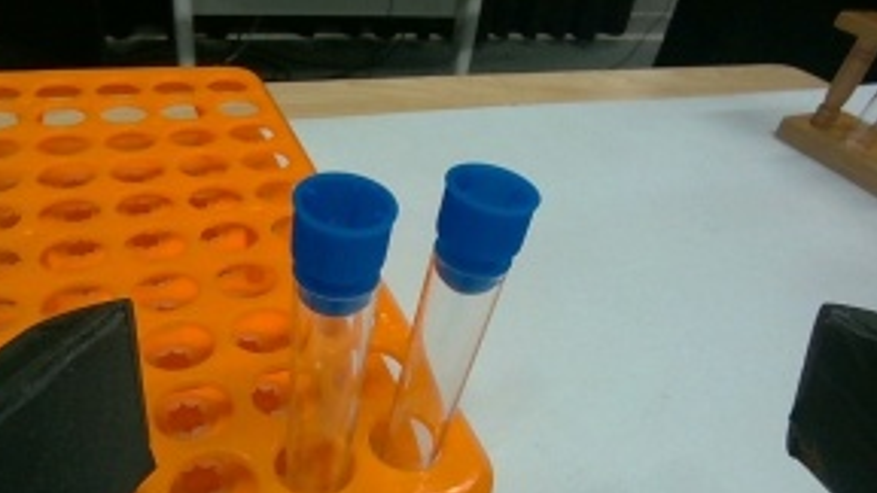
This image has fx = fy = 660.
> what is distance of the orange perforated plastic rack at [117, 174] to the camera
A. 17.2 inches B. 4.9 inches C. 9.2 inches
C. 9.2 inches
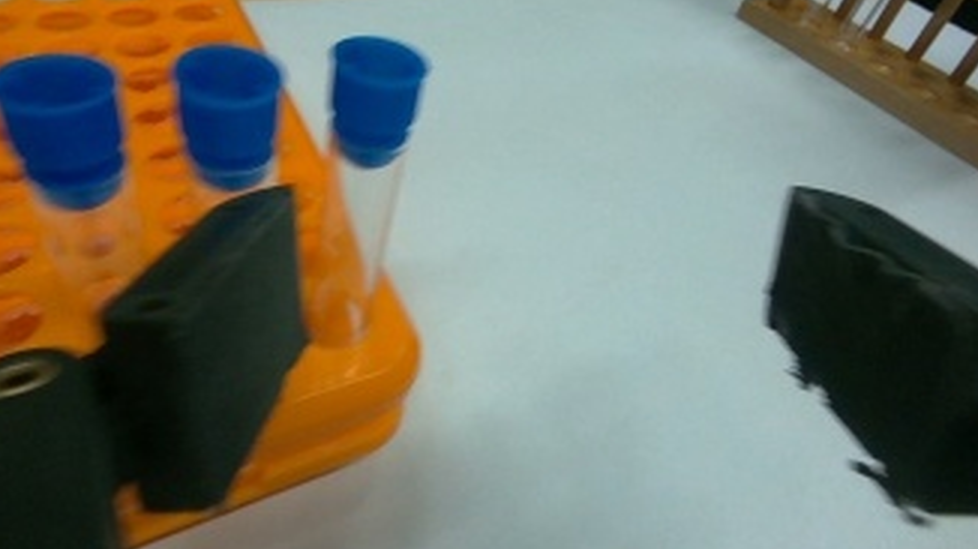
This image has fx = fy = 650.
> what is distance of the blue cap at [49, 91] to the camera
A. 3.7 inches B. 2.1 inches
A. 3.7 inches
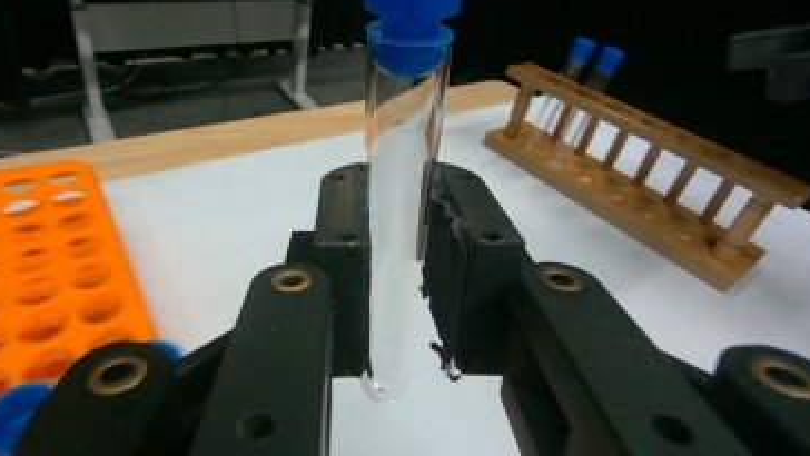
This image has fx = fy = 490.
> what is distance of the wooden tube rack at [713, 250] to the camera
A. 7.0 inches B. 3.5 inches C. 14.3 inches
C. 14.3 inches
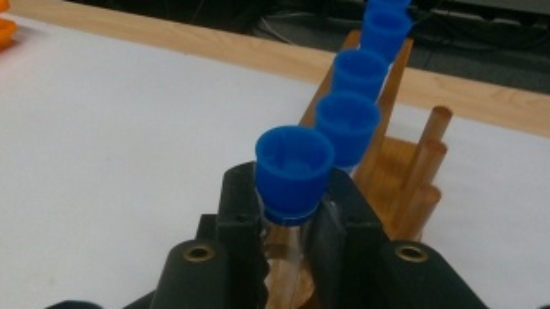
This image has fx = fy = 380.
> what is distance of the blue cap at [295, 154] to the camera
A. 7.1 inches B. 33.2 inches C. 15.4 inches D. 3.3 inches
D. 3.3 inches
